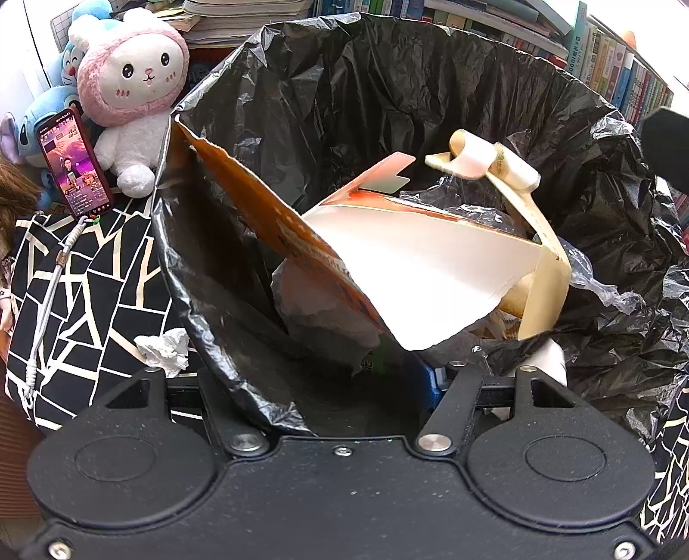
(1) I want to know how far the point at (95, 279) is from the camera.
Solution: about 12.4 in
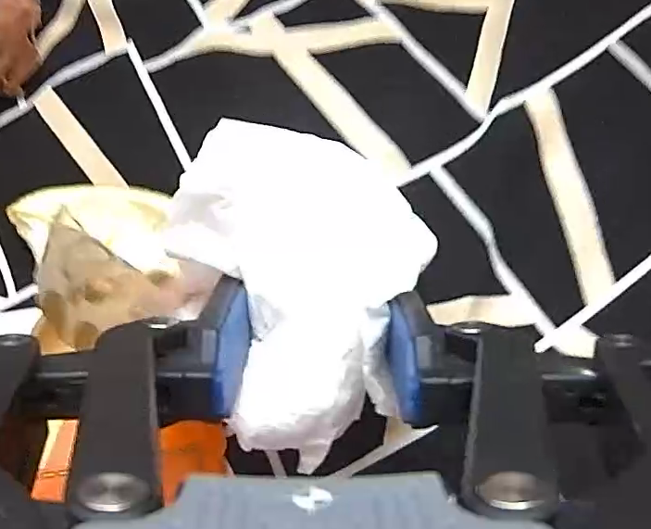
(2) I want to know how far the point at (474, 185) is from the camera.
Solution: about 8.1 in
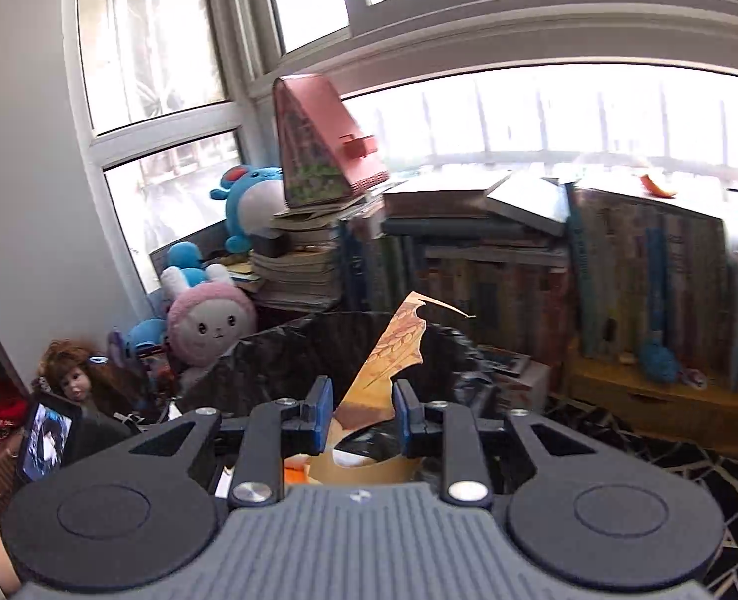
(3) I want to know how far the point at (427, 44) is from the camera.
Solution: about 19.7 in
